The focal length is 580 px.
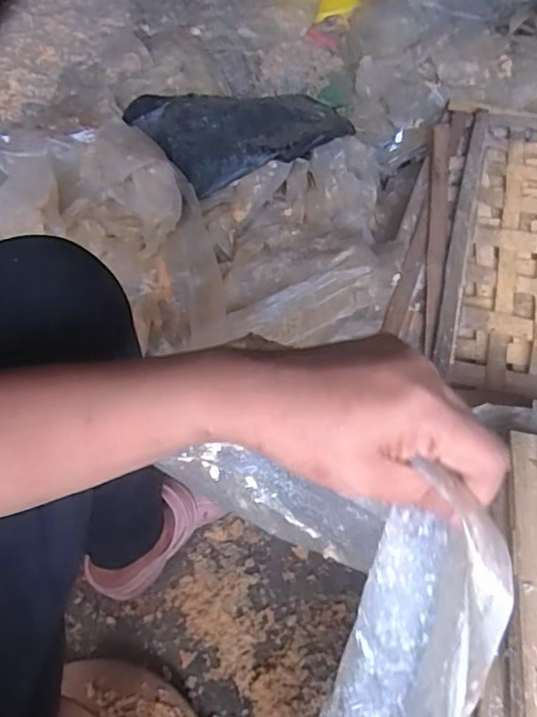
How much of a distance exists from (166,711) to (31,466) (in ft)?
1.637

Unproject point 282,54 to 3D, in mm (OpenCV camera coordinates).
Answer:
(27, -709, 1336)

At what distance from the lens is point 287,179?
102.3 cm

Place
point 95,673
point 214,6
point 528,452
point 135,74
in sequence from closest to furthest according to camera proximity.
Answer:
1. point 528,452
2. point 95,673
3. point 135,74
4. point 214,6

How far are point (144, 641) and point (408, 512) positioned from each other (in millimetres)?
570

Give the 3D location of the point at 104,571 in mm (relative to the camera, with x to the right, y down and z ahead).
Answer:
(-198, 253, 686)

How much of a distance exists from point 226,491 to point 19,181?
757mm

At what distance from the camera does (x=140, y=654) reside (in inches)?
28.21

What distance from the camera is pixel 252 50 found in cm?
127.7

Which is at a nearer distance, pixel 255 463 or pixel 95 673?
pixel 255 463

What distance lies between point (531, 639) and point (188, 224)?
0.711 meters

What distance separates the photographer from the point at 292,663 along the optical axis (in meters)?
0.713

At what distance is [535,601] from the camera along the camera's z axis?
471 mm

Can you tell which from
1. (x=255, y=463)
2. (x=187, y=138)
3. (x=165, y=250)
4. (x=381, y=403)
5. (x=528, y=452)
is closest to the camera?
(x=381, y=403)

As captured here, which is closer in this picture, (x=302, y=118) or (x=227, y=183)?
(x=227, y=183)

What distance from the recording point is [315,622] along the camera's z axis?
2.424ft

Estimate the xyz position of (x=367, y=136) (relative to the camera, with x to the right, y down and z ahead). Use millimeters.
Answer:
(194, -445, 1157)

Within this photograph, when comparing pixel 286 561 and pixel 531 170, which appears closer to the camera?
pixel 286 561

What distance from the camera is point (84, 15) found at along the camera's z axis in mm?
1319

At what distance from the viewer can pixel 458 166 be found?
3.066ft

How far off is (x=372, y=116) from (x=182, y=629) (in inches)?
39.00

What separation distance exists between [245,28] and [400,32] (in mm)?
352

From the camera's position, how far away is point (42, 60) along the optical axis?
1.222m
